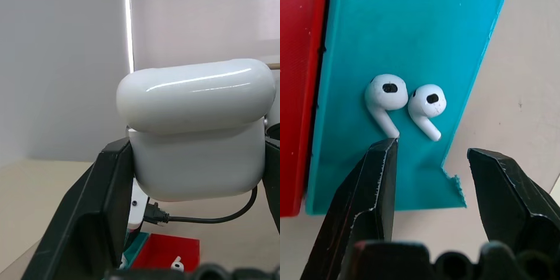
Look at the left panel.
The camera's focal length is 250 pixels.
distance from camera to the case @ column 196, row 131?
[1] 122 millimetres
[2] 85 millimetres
2
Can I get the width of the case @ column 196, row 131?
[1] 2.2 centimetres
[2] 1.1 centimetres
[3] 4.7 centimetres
3
